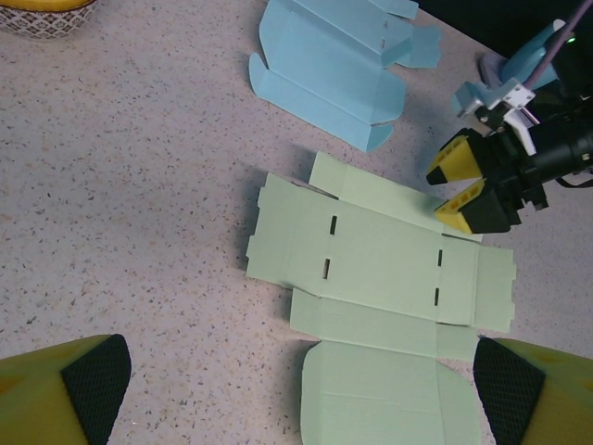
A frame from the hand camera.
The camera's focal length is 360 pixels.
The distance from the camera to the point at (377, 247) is 0.399 meters.
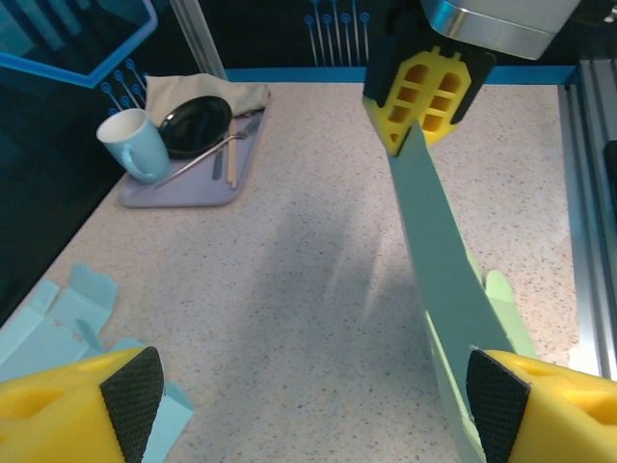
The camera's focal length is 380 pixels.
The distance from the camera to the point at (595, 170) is 0.492 meters.
